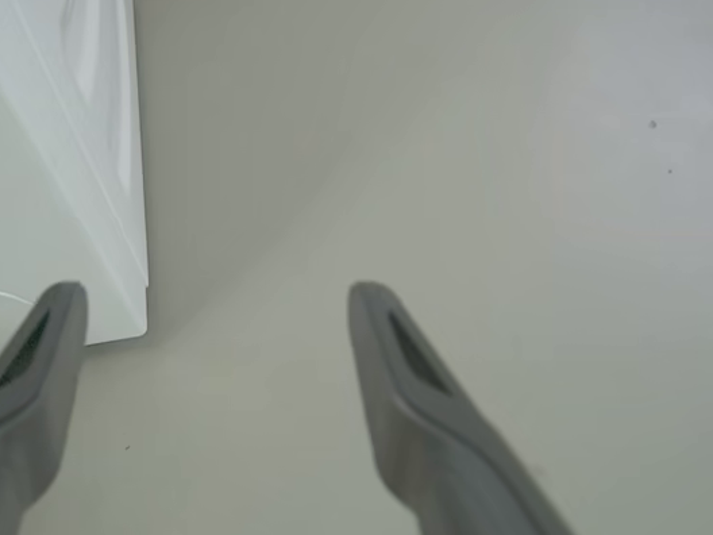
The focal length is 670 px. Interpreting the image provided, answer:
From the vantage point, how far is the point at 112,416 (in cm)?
47.9

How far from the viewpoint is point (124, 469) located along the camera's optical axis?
46.0cm

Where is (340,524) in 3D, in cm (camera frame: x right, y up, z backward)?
(-1.1, -17.0, -44.9)

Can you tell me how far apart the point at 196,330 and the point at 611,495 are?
0.306 m

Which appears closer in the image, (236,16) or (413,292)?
(413,292)

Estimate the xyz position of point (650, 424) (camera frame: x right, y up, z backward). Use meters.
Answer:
(0.192, -0.105, -0.496)

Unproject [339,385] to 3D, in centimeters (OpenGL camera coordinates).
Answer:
(-1.4, -8.7, -50.1)

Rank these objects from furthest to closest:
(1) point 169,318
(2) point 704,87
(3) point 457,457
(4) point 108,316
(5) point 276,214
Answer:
(2) point 704,87, (5) point 276,214, (1) point 169,318, (4) point 108,316, (3) point 457,457

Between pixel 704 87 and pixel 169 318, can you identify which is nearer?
pixel 169 318

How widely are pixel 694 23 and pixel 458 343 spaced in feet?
1.380

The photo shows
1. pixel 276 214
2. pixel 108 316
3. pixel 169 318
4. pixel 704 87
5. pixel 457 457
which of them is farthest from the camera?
pixel 704 87

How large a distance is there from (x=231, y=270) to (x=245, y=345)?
0.232 ft

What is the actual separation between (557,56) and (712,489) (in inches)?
15.88

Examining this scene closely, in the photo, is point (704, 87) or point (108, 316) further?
point (704, 87)

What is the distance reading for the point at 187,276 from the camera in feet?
1.794

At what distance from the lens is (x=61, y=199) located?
1.095 feet

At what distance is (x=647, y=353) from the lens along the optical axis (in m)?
0.525

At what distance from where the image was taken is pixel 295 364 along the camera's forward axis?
0.509 m

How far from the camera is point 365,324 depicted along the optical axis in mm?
106

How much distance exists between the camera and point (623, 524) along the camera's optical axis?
46.1cm

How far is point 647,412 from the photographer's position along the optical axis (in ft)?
1.640

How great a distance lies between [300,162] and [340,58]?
0.464 feet

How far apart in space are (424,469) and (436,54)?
64.8cm
